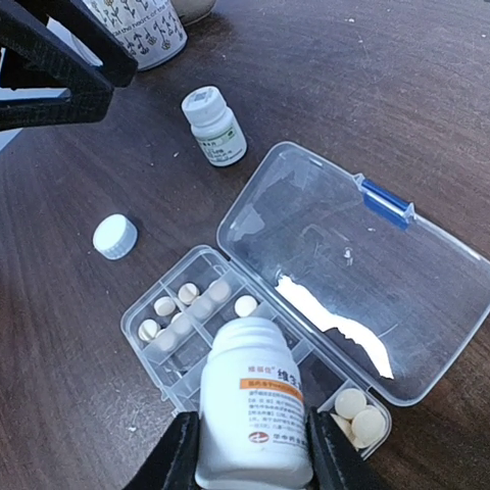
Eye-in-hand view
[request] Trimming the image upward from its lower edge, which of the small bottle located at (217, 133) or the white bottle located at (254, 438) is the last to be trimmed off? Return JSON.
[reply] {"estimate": "the small bottle"}
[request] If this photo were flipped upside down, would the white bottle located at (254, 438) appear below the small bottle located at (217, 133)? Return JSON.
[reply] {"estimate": "no"}
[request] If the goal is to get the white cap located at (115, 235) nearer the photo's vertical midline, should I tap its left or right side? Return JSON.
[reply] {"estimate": "left"}
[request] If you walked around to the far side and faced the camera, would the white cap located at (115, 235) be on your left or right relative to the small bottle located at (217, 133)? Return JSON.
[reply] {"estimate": "right"}
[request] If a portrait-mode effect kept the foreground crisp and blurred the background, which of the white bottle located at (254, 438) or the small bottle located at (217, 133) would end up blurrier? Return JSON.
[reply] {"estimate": "the small bottle"}
